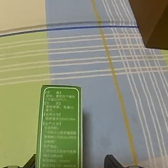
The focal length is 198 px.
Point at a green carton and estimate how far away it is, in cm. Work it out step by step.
Pixel: (59, 149)
Endpoints: (36, 148), (82, 149)
Apparent size = sqrt((82 - 36)^2 + (149 - 148)^2) = 46 px
Actual size: about 2.9 cm
Depth = focal length * actual size / apparent size = 198 * 2.9 / 46 = 12.5 cm
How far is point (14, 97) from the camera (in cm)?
19.7
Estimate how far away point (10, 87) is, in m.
0.201
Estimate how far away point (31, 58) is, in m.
0.215
